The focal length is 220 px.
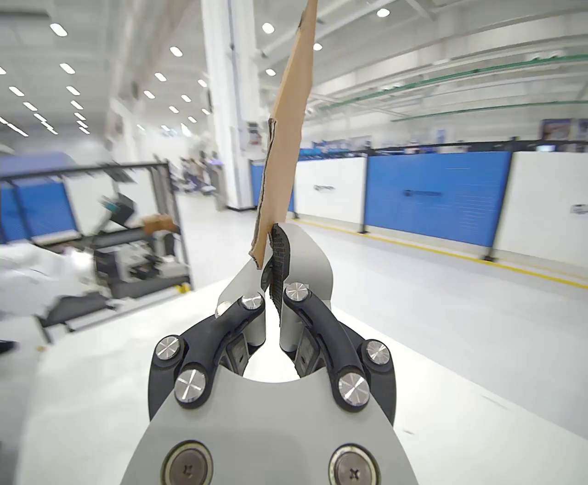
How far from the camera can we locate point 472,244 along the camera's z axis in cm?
232.9

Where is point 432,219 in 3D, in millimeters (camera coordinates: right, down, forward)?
(1820, -189, 2569)

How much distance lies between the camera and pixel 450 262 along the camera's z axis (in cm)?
216.3

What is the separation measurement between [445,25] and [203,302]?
15.861 feet

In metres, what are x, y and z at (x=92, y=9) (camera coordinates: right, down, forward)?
(-2.683, -3.232, 2.741)

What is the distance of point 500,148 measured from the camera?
2005 mm

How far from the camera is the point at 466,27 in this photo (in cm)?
273.3

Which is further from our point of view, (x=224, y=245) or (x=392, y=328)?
(x=224, y=245)

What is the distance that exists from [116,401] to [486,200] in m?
3.080

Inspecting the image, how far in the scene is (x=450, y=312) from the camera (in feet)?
4.889

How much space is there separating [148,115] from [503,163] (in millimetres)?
6195

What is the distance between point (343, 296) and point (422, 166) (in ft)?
6.274

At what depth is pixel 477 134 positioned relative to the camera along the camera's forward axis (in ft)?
9.810

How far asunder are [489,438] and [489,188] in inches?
107.98

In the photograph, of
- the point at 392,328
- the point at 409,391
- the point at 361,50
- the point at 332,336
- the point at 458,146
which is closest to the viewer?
the point at 332,336

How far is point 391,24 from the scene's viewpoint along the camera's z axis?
325.3 centimetres

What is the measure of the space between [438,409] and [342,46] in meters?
5.246

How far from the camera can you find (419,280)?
6.234 feet

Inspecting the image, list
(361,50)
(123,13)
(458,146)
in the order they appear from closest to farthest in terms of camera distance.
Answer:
(458,146) → (123,13) → (361,50)

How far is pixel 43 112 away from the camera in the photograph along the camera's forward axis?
4.035 m

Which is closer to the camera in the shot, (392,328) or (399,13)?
(392,328)

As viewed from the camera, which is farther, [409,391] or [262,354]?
[262,354]

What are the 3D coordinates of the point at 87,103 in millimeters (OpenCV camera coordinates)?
(-4147, -2838, 4461)
